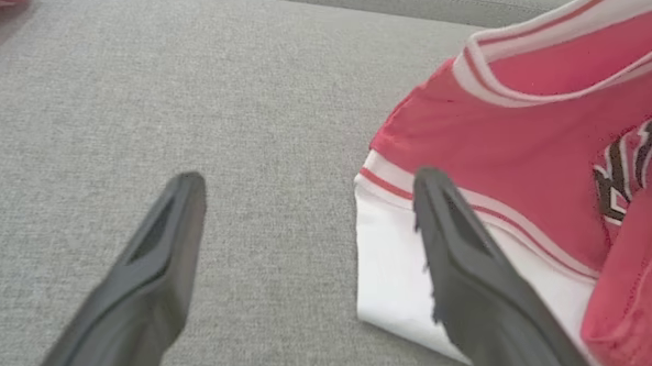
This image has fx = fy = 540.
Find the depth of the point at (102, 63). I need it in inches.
About 11.8 in.
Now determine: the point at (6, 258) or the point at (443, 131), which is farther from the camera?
The point at (443, 131), I'd say.
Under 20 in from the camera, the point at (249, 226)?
yep
